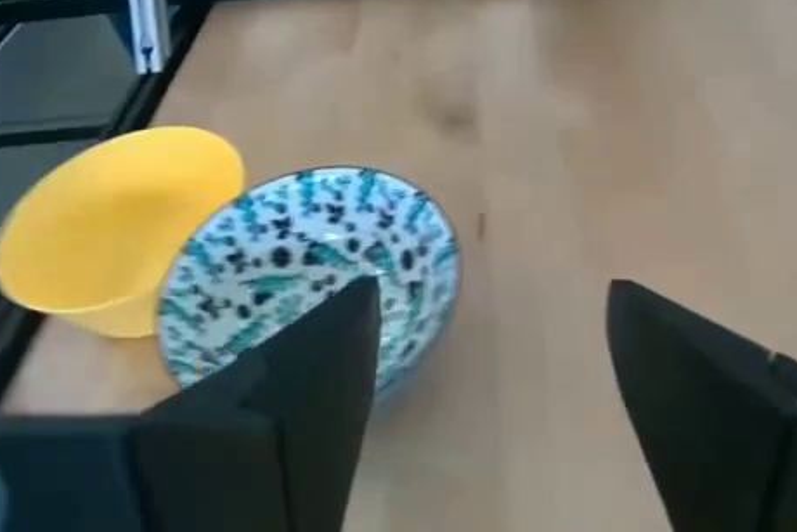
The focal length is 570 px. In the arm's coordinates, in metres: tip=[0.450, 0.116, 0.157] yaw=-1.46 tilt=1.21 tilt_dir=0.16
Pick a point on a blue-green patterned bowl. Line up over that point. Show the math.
Blue-green patterned bowl: at (338, 222)
Spot straight below the gripper: below the image
Gap right in the image ≈ -0.072 m
Gap up in the image ≈ 0.129 m
Image right, in the arm's axes = (cos(yaw), sin(yaw)) = (cos(-1.46), sin(-1.46)) = (0.111, -0.994)
Image up, in the arm's axes = (-sin(yaw), cos(yaw)) = (0.994, 0.111)
Move = gap right × image right + gap up × image up = -0.072 × (0.111, -0.994) + 0.129 × (0.994, 0.111) = (0.120, 0.086) m
Target = tip + move = (0.450, 0.116) + (0.120, 0.086) = (0.570, 0.202) m
Distance to move = √(0.120² + 0.086²) = 0.148 m
Lined up to begin with (within 0.02 m)? 0.148 ≥ 0.02, so no
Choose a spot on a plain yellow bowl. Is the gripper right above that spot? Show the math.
Plain yellow bowl: at (101, 222)
Spot straight below the gripper: below the image
Gap right in the image ≈ -0.207 m
Gap up in the image ≈ 0.151 m
Image right, in the arm's axes = (cos(yaw), sin(yaw)) = (cos(-1.46), sin(-1.46)) = (0.111, -0.994)
Image up, in the arm's axes = (-sin(yaw), cos(yaw)) = (0.994, 0.111)
Move = gap right × image right + gap up × image up = -0.207 × (0.111, -0.994) + 0.151 × (0.994, 0.111) = (0.127, 0.223) m
Target = tip + move = (0.450, 0.116) + (0.127, 0.223) = (0.577, 0.339) m
Distance to move = √(0.127² + 0.223²) = 0.257 m
Lined up (within 0.02 m)? 0.257 ≥ 0.02, so no
